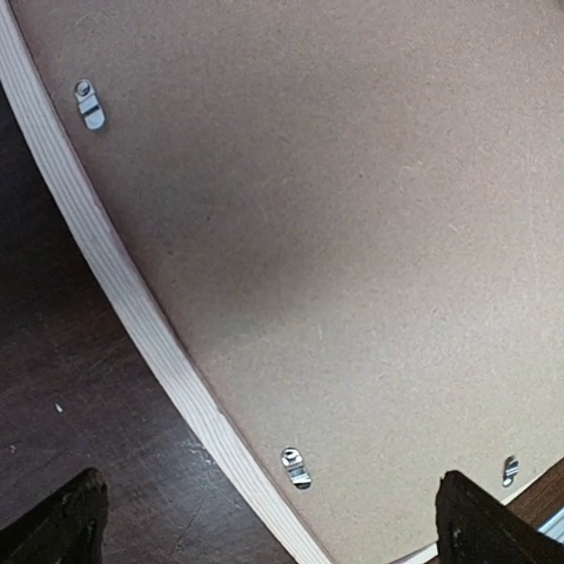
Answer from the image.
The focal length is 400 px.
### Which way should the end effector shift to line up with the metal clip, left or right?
Right.

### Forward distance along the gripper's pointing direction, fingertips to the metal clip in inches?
About 2.3 inches.

